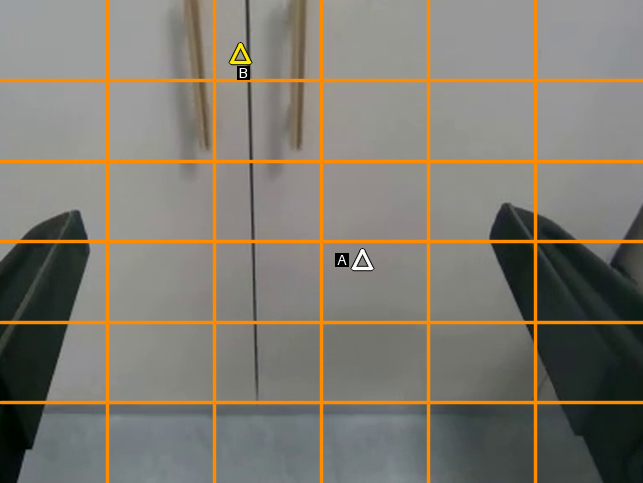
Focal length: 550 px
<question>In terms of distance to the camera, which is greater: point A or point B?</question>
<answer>point A</answer>
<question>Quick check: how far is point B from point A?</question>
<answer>259 millimeters</answer>
